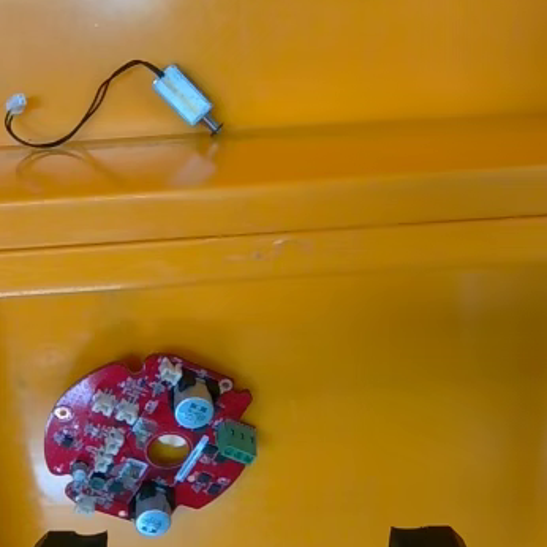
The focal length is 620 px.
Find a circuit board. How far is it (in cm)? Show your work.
Location: (150, 441)
Edges: (67, 497), (233, 379)
Apparent size = sqrt((233 - 67)**2 + (497 - 379)**2) = 204 px
Actual size ~ 9.5 cm
Distance = focal length * actual size / apparent size = 620 * 9.5 / 204 = 28.9 cm
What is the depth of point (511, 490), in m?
0.300
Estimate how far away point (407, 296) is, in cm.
26.1
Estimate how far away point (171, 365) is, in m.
0.256
